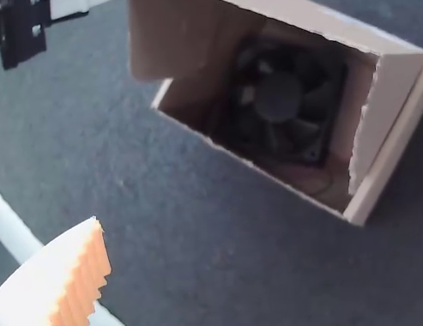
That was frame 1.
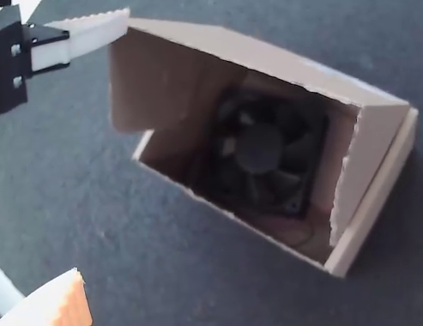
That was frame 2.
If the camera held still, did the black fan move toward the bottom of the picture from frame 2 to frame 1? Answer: no
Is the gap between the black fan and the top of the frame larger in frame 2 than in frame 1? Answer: yes
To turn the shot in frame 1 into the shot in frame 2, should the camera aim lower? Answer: no
